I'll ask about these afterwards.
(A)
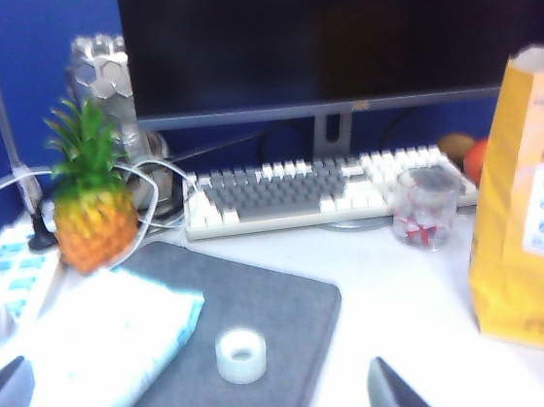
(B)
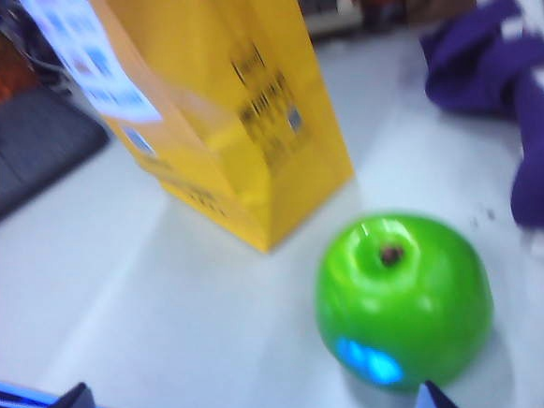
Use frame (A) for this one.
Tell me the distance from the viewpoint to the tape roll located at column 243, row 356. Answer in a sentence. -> That's 0.401 m.
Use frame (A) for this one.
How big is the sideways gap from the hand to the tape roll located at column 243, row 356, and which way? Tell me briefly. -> Maybe 0.009 m to the right.
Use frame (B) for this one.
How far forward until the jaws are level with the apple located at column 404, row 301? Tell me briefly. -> The apple located at column 404, row 301: 0.064 m.
